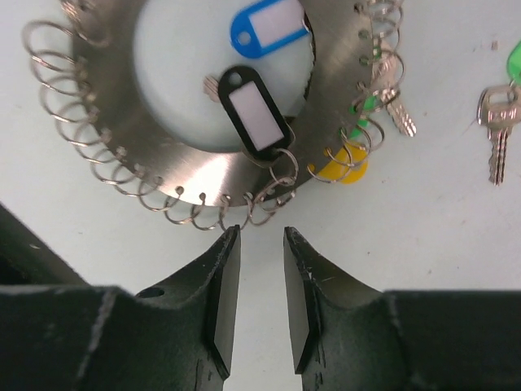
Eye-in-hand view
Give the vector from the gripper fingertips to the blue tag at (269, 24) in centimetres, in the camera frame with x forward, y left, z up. (0.0, -0.3, 9.9)
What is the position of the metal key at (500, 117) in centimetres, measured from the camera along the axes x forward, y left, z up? (16.9, -12.7, 4.3)
